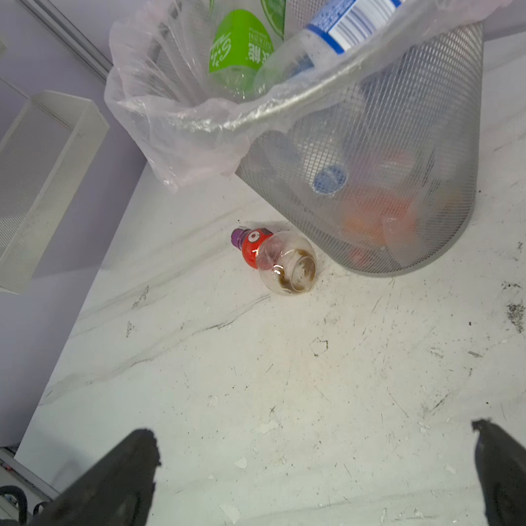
What does the green label located at (242, 46) measure across?
a. 15 mm
b. 9 mm
c. 48 mm
d. 27 mm
-> c.
